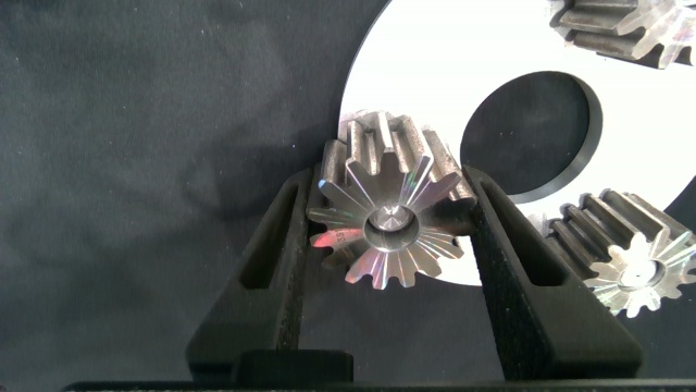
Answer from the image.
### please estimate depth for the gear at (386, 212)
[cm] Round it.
11

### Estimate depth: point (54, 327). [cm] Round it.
17

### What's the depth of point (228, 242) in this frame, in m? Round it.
0.15

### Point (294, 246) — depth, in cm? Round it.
9

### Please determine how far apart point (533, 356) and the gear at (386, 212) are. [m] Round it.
0.05

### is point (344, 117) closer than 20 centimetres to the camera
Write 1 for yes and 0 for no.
1

